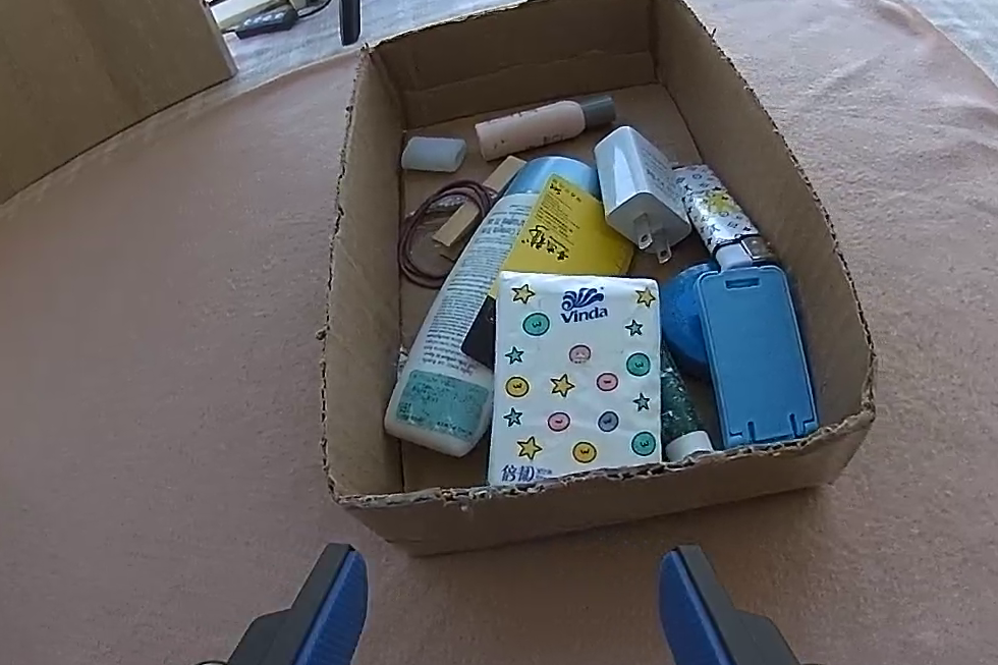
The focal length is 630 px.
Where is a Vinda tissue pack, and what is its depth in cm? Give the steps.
Location: (576, 377)
Edges: (493, 378), (660, 387)
Span in the image = √((660 − 493)² + (387 − 378)²) = 167 px
Physical span ≈ 5.3 cm
Distance from the camera = focal length × physical span / span in the image = 630 × 5.3 / 167 = 20.0 cm
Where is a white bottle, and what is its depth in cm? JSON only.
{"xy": [467, 321], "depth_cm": 22.8}
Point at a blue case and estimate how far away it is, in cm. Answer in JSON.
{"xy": [758, 356], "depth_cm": 20.8}
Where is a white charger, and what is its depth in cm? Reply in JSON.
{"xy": [641, 188], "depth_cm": 23.6}
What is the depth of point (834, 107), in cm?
29.7
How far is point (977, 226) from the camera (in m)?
0.244
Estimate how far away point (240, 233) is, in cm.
33.9
